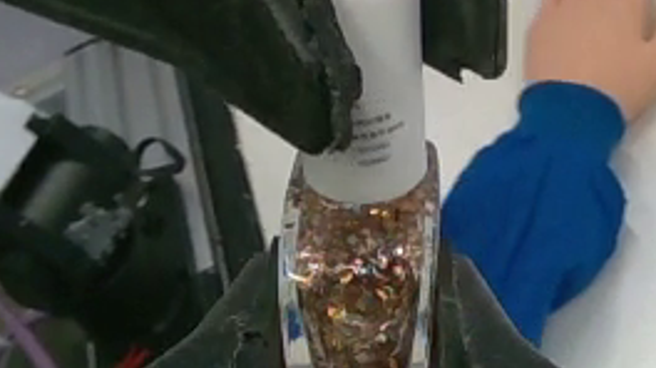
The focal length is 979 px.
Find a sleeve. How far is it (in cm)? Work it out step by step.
Location: (540, 210)
Endpoints: (481, 152), (612, 251)
Span in the image = √((612 - 481)² + (251 - 152)²) = 164 px
Physical span ≈ 8.1 cm
Depth = focal length × physical span / span in the image = 979 × 8.1 / 164 = 48.4 cm
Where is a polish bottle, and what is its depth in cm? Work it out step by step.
Location: (361, 302)
Endpoints: (289, 186), (438, 186)
Span in the image = 438 - 289 = 149 px
Physical span ≈ 2.0 cm
Depth = focal length × physical span / span in the image = 979 × 2.0 / 149 = 13.1 cm
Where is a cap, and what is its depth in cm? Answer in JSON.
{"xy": [369, 56], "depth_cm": 11.0}
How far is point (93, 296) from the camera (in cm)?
51.6
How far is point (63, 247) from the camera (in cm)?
48.0
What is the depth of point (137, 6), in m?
0.125
